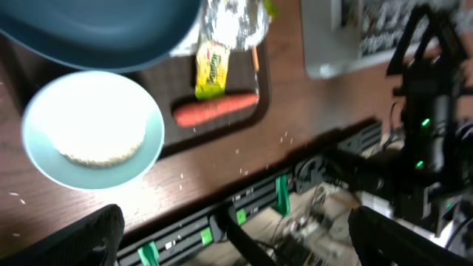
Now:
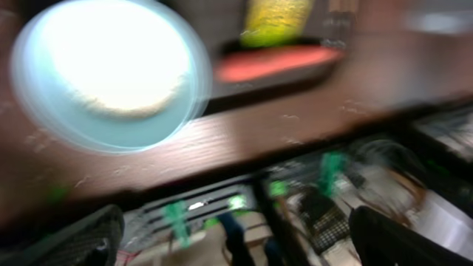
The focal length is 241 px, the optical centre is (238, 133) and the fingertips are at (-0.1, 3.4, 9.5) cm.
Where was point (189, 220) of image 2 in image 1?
[162, 263]
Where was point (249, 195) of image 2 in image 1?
[216, 227]
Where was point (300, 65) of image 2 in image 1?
[233, 109]
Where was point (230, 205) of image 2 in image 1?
[203, 238]
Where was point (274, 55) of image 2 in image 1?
[214, 104]
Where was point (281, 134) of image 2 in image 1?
[234, 167]
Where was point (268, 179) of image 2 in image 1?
[233, 207]
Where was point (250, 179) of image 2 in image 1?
[215, 210]
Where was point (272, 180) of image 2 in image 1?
[235, 209]
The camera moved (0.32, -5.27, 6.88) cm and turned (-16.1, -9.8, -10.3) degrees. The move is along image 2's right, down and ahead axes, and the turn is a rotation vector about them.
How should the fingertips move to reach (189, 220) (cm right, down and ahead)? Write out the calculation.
Match in image 1: (162, 263)
Lens distortion: small
Without the rotation = (162, 263) rotated by (16.1, 9.8, 10.3) degrees = (197, 172)
Parallax in y = 172 - 220 = -48 px
Pixels from centre = 172 - 133 = 39 px
Depth = (focal length * move down - pixels from centre * move ahead) / parallax = (241 * (-5.27) - 39 * 6.88) / (-48) = (-1270.07 - 268.32) / (-48) = -1538.39 / (-48) = 32.0 cm
Right of the camera = (x - centre x) * depth / focal length = (189 - 238) * 32.0 / 241 = -6.5 cm
Down from the camera = (y - centre y) * depth / focal length = (220 - 133) * 32.0 / 241 = 11.6 cm
Offset = (right, down, depth) - fingertips = (-6.5, 11.6, 32.0) - (-0.1, 3.4, 9.5) = (-6.4, 8.2, 22.5) cm
If I closed now, would that point be between the fingertips? no
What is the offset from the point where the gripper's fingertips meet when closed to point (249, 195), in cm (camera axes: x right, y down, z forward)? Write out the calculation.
Match in image 1: (216, 227)
Lens distortion: small
Without the rotation = (216, 227) rotated by (16.1, 9.8, 10.3) degrees = (248, 153)
Parallax in y = 153 - 195 = -42 px
Pixels from centre = 153 - 133 = 20 px
Depth = (focal length * move down - pixels from centre * move ahead) / parallax = (241 * (-5.27) - 20 * 6.88) / (-42) = (-1270.07 - 137.6) / (-42) = -1407.67 / (-42) = 33.5 cm
Right of the camera = (x - centre x) * depth / focal length = (249 - 238) * 33.5 / 241 = 1.5 cm
Down from the camera = (y - centre y) * depth / focal length = (195 - 133) * 33.5 / 241 = 8.6 cm
Offset = (right, down, depth) - fingertips = (1.5, 8.6, 33.5) - (-0.1, 3.4, 9.5) = (1.6, 5.2, 24.0) cm
If I closed now, would that point be between the fingertips? no
